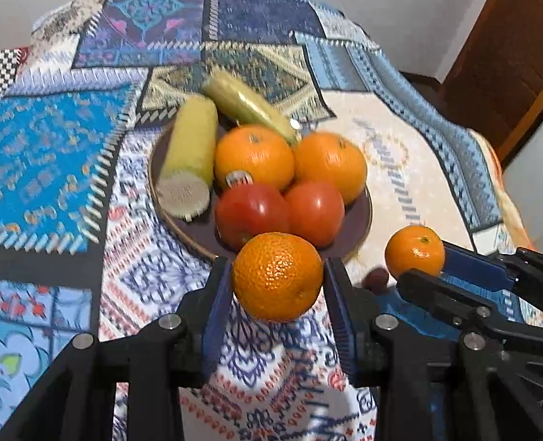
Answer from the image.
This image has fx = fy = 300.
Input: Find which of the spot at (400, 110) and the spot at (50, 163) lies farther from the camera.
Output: The spot at (400, 110) is the more distant one.
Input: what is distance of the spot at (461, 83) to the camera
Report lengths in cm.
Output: 168.6 centimetres from the camera.
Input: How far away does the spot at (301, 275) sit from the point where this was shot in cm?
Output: That's 11.1 centimetres.
